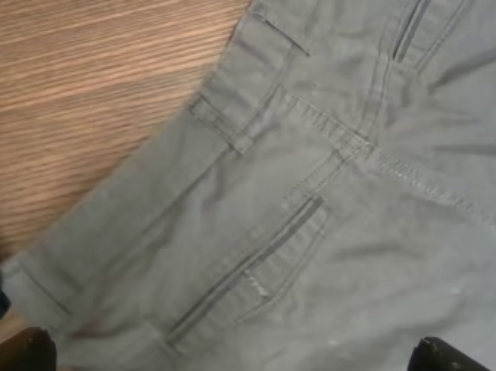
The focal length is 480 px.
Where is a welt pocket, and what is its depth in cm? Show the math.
Position in the image: (252, 284)
Opposite edges: (166, 341), (324, 224)
Size in pixels = sqrt((324 - 166)^2 + (341 - 224)^2) = 197 px
Real size: about 12.6 cm
Depth = focal length * real size / size in pixels = 480 * 12.6 / 197 = 30.7 cm
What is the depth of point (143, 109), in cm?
30.8
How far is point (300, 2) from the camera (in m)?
0.319
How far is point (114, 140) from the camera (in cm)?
30.6
